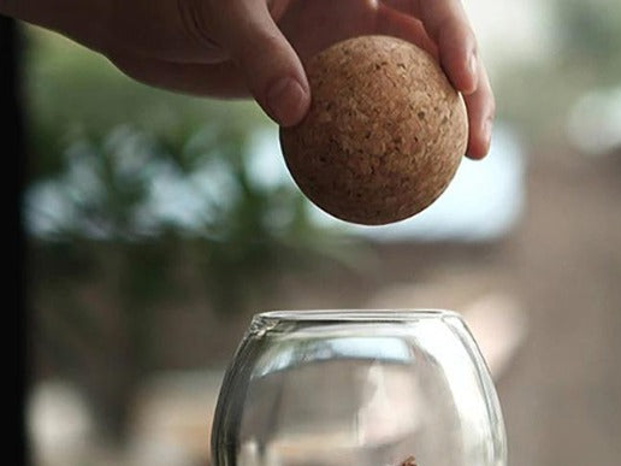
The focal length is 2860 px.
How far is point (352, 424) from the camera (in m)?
1.029
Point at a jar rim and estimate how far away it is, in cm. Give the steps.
Position in the image: (353, 316)
Endpoints: (254, 316), (459, 316)
Size in the image = 459 − 254 = 205 px
Actual size ≈ 7.1 cm
Depth = focal length × actual size ÷ size in the image = 2860 × 7.1 ÷ 205 = 99.1 cm
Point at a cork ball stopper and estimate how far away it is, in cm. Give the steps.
Position in the image: (377, 130)
Endpoints: (348, 219), (406, 41)
Size in the image = √((406 − 348)² + (219 − 41)²) = 187 px
Actual size ≈ 6.4 cm
Depth = focal length × actual size ÷ size in the image = 2860 × 6.4 ÷ 187 = 97.9 cm
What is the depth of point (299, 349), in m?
0.991
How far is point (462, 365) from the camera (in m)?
1.003
